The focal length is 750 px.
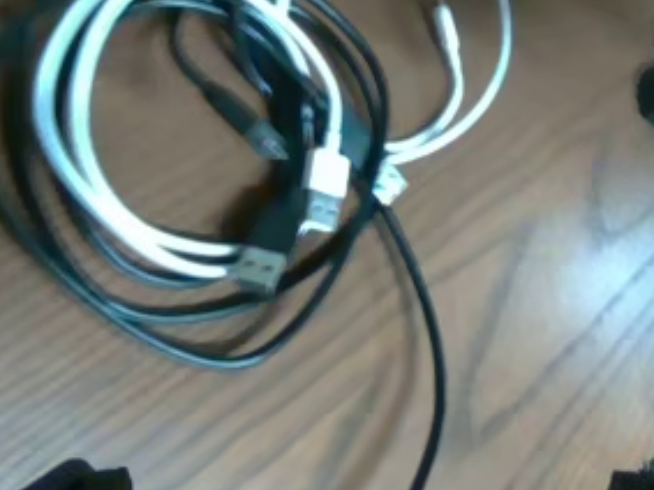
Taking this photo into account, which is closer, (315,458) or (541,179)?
(315,458)

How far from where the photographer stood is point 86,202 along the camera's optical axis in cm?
21.7

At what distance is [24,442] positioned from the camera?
20.4cm

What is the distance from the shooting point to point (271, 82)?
26.0 centimetres

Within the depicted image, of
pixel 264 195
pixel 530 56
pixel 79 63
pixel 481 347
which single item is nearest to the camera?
pixel 79 63

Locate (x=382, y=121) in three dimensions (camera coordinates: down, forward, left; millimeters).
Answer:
(-47, 284, -21)

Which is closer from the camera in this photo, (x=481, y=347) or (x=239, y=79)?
(x=239, y=79)

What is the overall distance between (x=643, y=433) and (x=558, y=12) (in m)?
0.22

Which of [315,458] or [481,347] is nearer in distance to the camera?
[315,458]

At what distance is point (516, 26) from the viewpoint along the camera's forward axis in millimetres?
362

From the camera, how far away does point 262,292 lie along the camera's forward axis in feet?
0.81

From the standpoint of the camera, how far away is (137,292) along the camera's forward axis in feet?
0.75

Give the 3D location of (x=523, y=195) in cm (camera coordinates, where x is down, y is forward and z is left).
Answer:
(-2.3, 34.4, -9.1)

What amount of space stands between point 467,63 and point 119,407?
213mm

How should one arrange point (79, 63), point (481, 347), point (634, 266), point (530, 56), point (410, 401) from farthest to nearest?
point (634, 266), point (530, 56), point (481, 347), point (410, 401), point (79, 63)

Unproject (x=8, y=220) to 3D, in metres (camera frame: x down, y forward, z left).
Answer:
(-0.007, 0.211, 0.087)

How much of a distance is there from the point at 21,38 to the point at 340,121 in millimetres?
103

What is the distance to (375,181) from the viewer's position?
276mm

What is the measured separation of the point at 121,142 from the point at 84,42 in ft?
0.10

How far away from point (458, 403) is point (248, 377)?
0.316ft

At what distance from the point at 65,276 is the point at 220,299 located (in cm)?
5.0

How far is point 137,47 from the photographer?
0.792ft

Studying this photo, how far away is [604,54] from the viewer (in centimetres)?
40.6
